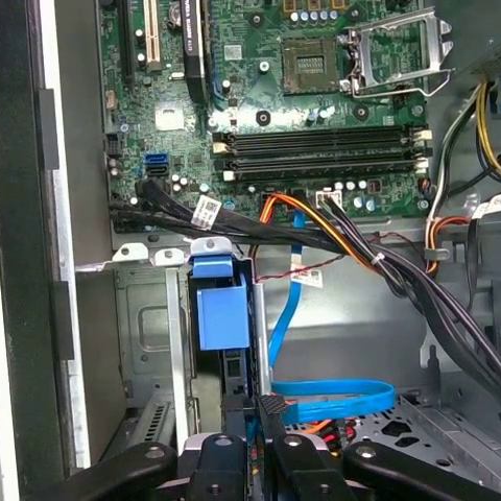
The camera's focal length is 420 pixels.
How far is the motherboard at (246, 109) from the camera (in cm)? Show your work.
Physical size ≈ 24.4 cm
Endpoints: (104, 109), (425, 109)
Size in the image = 425 - 104 = 321 px
Distance from the camera = focal length * physical size / size in the image = 420 * 24.4 / 321 = 31.9 cm
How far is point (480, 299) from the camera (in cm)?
26.6
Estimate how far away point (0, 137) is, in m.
0.16
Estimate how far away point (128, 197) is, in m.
0.31
